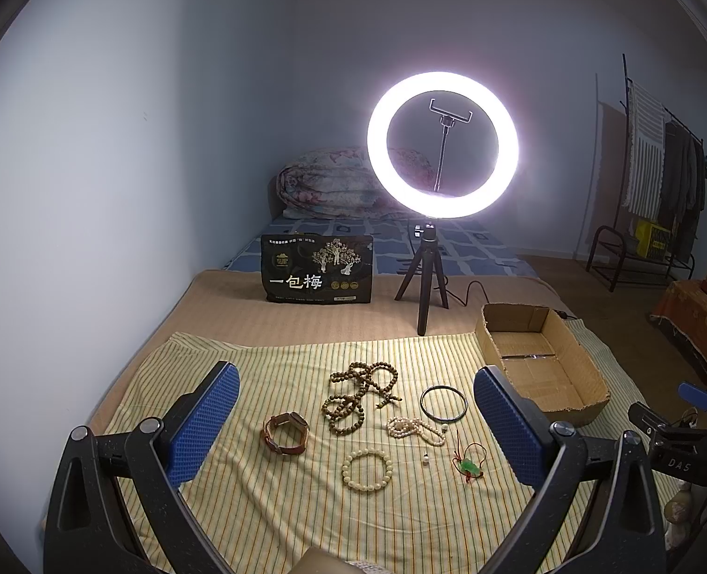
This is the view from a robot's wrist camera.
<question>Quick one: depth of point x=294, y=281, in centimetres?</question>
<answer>Maybe 60.4 centimetres.</answer>
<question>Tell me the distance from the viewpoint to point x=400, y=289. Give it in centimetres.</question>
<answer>It's about 63.6 centimetres away.</answer>
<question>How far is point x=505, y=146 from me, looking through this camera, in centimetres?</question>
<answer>Approximately 38.1 centimetres.</answer>
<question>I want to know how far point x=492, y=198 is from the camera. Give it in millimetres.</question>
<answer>Its depth is about 433 millimetres.</answer>
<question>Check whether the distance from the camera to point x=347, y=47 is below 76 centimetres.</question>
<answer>No.</answer>
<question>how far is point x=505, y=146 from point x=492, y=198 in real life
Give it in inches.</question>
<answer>They're about 3.7 inches apart.</answer>
